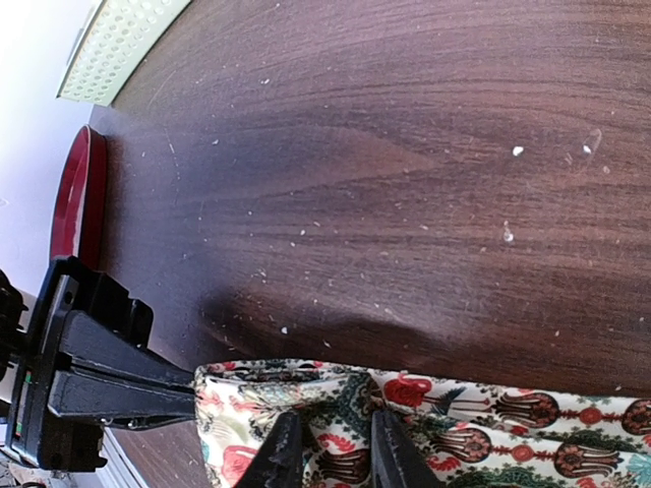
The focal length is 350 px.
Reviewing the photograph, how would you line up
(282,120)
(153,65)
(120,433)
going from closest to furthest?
(282,120)
(120,433)
(153,65)

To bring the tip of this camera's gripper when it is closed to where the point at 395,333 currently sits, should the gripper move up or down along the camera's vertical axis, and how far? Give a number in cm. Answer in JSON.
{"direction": "up", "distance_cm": 2.5}

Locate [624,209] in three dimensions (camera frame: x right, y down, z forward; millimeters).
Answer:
(79, -9, 70)

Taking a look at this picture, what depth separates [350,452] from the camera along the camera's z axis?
3.32 inches

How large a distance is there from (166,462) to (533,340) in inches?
9.92

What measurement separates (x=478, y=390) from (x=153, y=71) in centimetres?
37.1

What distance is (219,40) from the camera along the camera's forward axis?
0.211m

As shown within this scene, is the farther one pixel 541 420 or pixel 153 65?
pixel 153 65

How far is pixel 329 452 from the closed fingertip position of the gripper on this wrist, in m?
0.009

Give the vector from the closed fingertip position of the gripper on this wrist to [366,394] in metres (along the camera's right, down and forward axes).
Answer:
(0.009, -0.011, -0.001)

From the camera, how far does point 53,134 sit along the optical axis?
0.474 meters

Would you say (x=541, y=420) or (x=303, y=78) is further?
(x=303, y=78)

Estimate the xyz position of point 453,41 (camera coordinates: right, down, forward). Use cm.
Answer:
(4.4, -7.3, 10.6)

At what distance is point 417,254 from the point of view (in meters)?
0.108

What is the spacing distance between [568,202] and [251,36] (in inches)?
7.65

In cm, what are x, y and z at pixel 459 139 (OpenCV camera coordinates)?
(4.1, -3.3, 10.3)

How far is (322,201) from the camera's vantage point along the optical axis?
13.4 centimetres

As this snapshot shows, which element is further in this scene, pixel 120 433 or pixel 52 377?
pixel 120 433

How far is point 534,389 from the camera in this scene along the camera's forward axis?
0.077 m

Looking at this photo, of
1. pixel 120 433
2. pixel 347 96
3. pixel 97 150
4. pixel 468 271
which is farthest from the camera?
pixel 97 150

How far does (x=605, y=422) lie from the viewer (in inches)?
2.41

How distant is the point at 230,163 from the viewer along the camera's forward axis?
176 millimetres

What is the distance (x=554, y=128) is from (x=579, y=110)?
1.0 cm

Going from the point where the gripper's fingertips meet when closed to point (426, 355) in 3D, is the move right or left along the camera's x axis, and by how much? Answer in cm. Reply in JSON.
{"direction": "right", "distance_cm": 2.8}

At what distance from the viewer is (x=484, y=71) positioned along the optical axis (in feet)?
0.321

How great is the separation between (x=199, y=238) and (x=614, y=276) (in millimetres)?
190

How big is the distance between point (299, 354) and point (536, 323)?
8.9 cm
